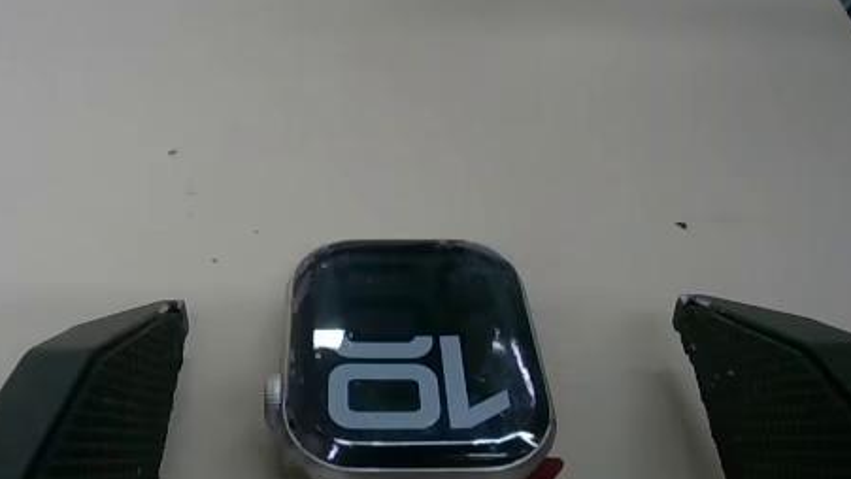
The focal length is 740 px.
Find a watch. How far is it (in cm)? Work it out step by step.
Pixel: (406, 402)
Edge pixels: (302, 473), (557, 473)
Size in pixels = 557 − 302 = 255 px
True size ≈ 3.4 cm
Distance from the camera = focal length × true size ÷ size in pixels = 740 × 3.4 ÷ 255 = 9.9 cm
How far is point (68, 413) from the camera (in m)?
0.07
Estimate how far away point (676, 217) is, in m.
0.13
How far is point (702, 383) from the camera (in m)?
0.10
